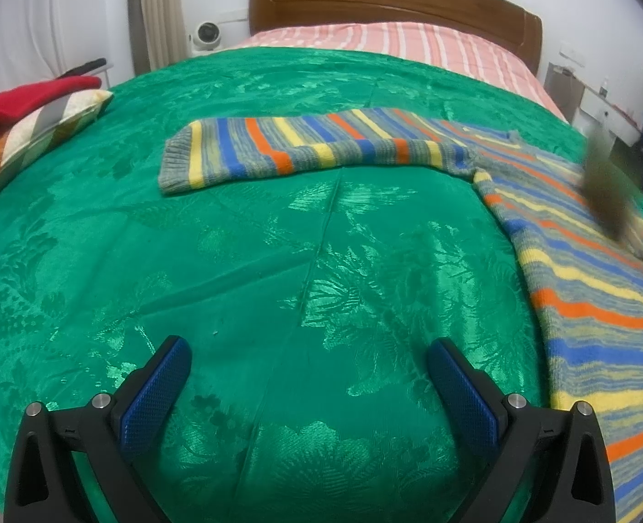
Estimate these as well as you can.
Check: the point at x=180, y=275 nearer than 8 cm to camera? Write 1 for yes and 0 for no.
0
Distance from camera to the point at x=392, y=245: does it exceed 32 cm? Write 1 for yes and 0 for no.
0
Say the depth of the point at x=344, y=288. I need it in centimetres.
11.4 cm
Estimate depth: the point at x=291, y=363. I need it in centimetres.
9.2 cm
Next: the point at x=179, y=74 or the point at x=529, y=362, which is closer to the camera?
The point at x=529, y=362
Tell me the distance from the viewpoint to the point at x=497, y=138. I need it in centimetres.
28.7 cm
